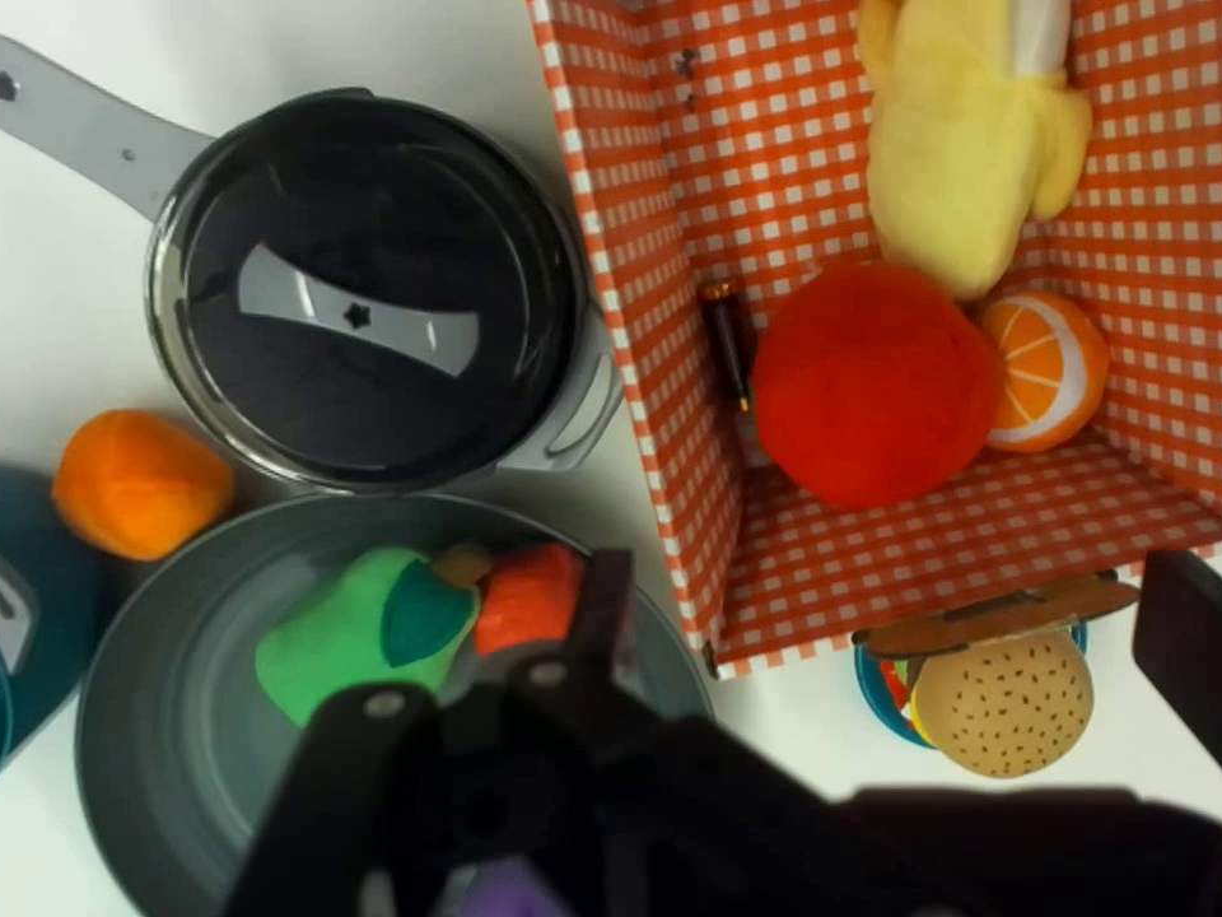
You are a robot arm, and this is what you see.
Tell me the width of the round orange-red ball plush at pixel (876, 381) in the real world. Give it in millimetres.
approximately 79 mm
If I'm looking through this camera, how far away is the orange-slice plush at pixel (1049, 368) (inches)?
approximately 12 in
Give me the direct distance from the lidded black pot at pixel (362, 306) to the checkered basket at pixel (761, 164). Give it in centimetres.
approximately 16 cm
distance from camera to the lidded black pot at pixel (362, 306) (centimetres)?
approximately 25 cm
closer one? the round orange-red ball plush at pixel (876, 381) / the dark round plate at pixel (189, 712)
the round orange-red ball plush
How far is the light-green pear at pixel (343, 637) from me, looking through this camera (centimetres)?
approximately 32 cm
